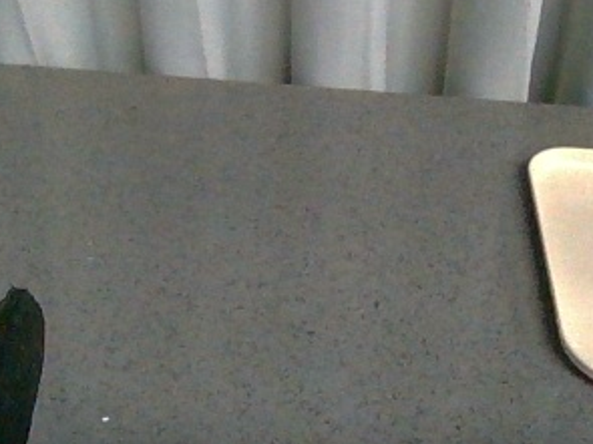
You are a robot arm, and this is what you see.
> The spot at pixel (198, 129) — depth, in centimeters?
63.5 cm
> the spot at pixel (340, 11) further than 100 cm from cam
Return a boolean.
false
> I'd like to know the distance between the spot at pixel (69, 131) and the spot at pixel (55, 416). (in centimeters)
29.3 cm
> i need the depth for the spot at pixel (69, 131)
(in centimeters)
62.6 cm
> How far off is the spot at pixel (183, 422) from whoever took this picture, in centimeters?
39.2 cm
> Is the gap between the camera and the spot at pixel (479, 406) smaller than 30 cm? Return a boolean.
false
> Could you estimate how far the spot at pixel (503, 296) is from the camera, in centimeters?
47.4 cm
